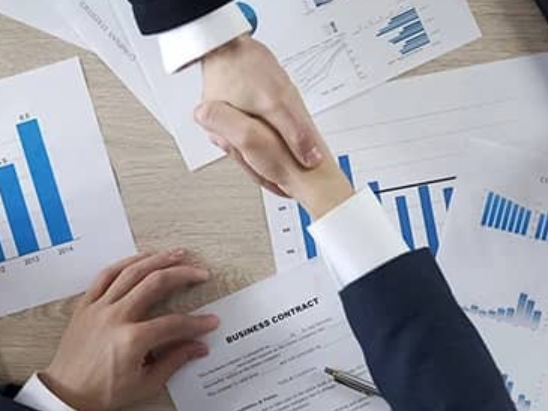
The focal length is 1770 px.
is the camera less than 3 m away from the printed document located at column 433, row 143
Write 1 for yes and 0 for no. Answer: 1
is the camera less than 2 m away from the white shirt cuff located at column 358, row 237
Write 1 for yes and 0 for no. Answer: 1
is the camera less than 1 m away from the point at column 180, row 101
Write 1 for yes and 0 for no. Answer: 0
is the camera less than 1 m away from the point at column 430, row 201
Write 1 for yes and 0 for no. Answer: 0
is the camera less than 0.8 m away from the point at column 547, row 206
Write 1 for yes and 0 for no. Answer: 0
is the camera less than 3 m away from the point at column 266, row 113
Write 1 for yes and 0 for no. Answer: 1
